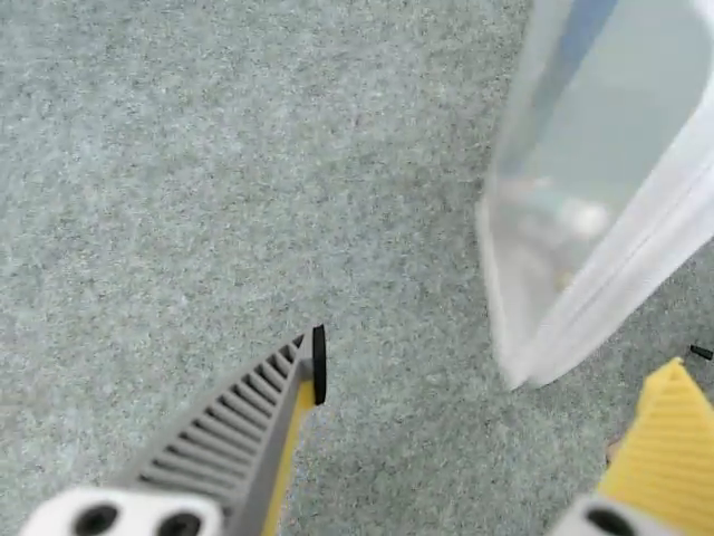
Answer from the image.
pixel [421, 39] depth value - 33.5cm
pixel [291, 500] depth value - 28.4cm
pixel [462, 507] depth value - 29.2cm
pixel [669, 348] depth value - 31.7cm
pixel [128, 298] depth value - 29.1cm
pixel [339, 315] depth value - 30.1cm
